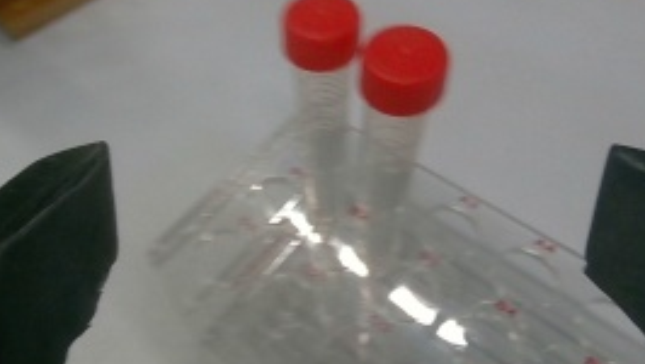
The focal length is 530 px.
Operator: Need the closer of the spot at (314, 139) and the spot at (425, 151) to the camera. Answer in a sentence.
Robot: The closer one is the spot at (314, 139).
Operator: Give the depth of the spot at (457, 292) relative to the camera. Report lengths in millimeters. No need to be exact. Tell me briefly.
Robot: Looks like 149 mm.
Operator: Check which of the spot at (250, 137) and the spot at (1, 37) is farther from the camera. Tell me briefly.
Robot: Probably the spot at (1, 37).
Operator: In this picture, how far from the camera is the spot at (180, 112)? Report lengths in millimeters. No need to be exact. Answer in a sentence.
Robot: It's 284 mm away.
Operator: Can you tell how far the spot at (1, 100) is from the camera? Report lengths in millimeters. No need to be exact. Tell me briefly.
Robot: Roughly 293 mm.
